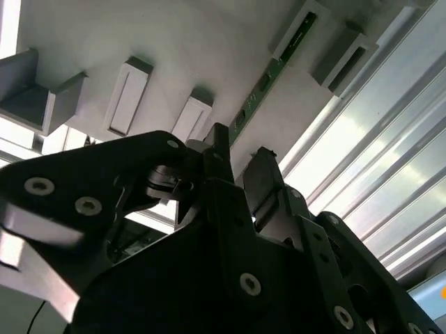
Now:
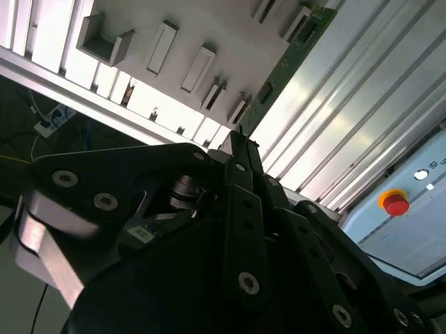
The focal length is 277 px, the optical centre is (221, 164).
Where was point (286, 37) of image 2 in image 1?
[328, 82]
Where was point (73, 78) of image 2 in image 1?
[8, 137]
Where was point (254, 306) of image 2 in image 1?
on the gripper
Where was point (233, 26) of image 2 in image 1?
[239, 65]
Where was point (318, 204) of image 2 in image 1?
hidden
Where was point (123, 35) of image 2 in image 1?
[63, 86]
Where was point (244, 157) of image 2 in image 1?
moved
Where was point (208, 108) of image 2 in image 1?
hidden
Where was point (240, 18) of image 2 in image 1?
[250, 53]
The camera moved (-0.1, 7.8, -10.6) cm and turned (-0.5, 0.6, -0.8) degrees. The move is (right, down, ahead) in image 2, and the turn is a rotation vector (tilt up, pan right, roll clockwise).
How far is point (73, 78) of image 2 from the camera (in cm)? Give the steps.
Match in image 1: (8, 137)
Lens distortion: small
Without the rotation = (8, 137) rotated by (0.5, -0.6, 0.8) degrees = (4, 131)
Shift in x = 4 - 73 = -69 px
Pixels from centre = 4 - 221 = -217 px
Depth = (focal length * move right - pixels from centre * move ahead) / shift = (277 * (-0.1) - (-217) * (-10.6)) / (-69) = (-27.7 - 2300.2) / (-69) = -2327.9 / (-69) = 33.7 cm
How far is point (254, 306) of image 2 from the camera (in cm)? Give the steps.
Match in image 1: it moves with the camera, so can't triangulate
Estimated depth: about 6.1 cm
